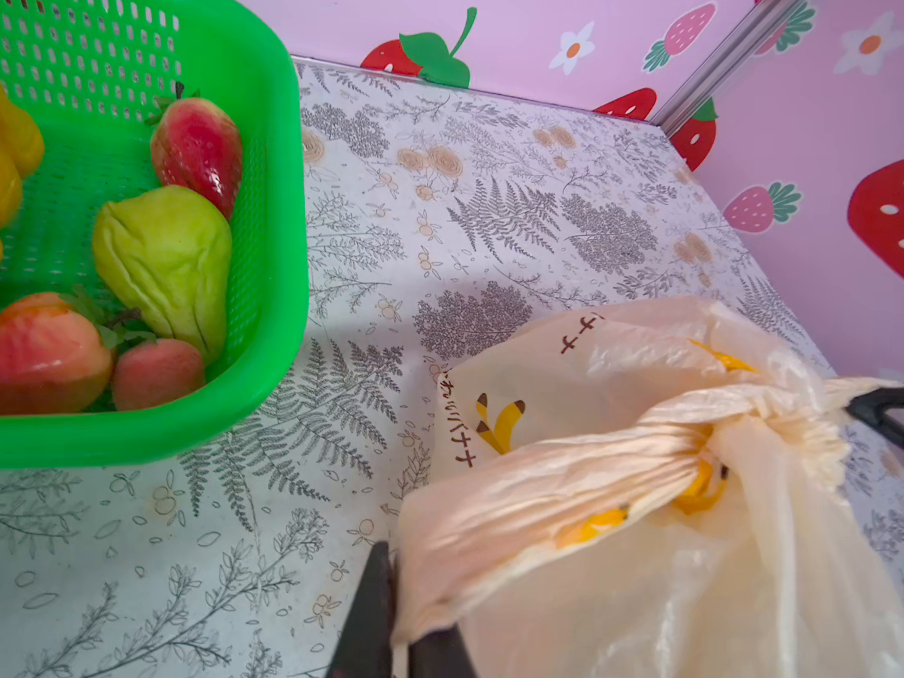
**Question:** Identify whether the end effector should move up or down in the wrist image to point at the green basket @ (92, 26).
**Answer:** up

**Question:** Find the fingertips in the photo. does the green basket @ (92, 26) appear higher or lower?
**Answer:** higher

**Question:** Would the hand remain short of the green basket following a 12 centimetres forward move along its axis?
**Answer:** yes

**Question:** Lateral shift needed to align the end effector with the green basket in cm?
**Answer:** 17.9 centimetres to the left

